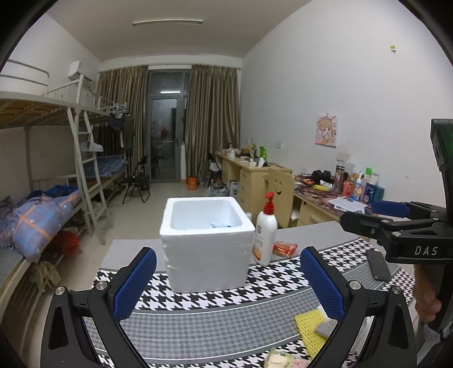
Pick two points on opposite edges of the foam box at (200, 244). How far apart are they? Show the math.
Real span ~ 16.2 cm
Opposite edges: (163, 245), (252, 243)
Span in the image = sqrt((252 - 163)**2 + (245 - 243)**2) = 89 px
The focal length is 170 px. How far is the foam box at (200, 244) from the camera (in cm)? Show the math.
Depth = focal length * real span / span in the image = 170 * 16.2 / 89 = 30.9 cm
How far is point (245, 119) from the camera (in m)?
3.325
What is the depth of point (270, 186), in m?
1.414
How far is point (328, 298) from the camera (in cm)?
6.7
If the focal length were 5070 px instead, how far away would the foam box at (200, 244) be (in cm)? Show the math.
Depth = focal length * real span / span in the image = 5070 * 16.2 / 89 = 922.9 cm
